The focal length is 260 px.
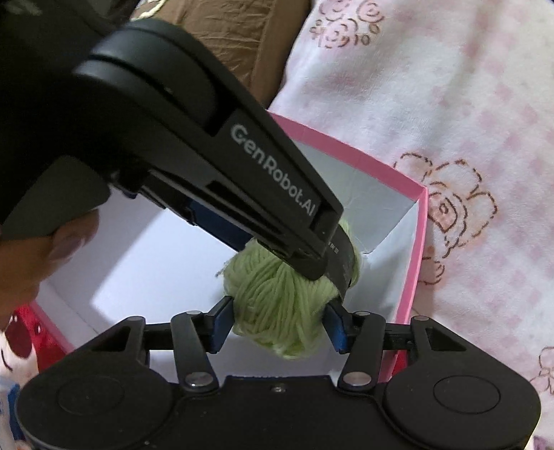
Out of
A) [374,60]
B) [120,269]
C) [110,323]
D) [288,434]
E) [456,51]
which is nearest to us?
[288,434]

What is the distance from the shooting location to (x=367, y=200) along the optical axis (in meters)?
0.204

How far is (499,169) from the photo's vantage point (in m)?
0.143

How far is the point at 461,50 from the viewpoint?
0.123 metres

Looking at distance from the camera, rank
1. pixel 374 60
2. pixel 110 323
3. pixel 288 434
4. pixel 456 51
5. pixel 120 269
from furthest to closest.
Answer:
pixel 120 269, pixel 110 323, pixel 374 60, pixel 456 51, pixel 288 434

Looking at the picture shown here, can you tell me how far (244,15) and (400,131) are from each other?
0.582 feet

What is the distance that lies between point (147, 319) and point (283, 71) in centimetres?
26.7

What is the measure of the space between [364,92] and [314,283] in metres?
0.155

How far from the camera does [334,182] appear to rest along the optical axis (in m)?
0.208

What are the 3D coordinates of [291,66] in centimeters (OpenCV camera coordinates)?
(1.4, -15.2, 22.2)

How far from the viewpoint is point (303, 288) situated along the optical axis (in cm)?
13.1

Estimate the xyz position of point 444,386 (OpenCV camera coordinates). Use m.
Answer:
(0.040, 0.037, 0.045)

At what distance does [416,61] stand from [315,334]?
0.196m

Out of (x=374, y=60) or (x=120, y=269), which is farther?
(x=120, y=269)

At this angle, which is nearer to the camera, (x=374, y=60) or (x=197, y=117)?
(x=197, y=117)

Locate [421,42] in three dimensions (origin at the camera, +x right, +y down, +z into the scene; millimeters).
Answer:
(103, -133, 137)

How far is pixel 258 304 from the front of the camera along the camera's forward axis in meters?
0.135

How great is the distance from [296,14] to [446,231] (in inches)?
9.70

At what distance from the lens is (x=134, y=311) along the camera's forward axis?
195mm

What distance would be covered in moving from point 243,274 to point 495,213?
19.0 centimetres

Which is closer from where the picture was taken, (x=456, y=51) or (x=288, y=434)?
(x=288, y=434)

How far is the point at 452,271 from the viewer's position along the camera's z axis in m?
0.186

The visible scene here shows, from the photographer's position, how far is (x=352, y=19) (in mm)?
155
